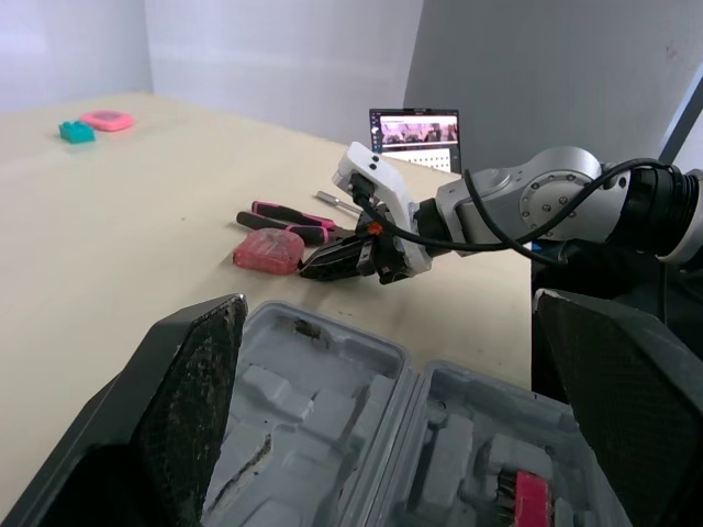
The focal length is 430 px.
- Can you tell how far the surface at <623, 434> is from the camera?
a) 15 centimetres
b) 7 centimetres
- b
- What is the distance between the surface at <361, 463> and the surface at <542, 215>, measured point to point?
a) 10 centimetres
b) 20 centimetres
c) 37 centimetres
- b
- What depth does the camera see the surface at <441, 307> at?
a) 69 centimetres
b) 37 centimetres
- b
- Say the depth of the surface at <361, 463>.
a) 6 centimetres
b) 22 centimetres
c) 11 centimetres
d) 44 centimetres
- b
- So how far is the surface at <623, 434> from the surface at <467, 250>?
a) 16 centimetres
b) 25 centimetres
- b
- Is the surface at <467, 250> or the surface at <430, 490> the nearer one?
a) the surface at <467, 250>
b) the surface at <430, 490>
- b
